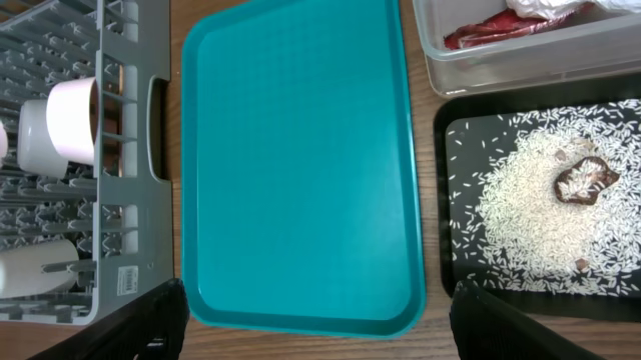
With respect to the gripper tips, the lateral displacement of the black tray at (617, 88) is 25.5 cm right.
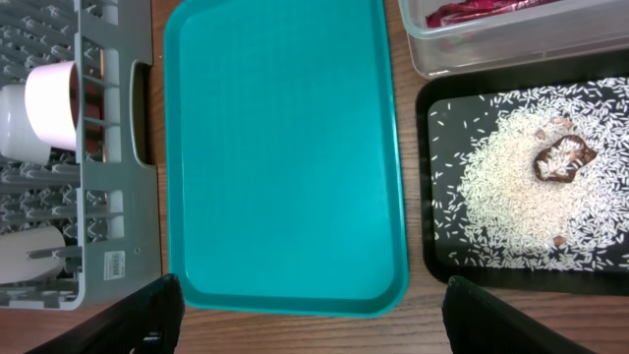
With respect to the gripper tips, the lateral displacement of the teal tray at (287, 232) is 3.0 cm left.
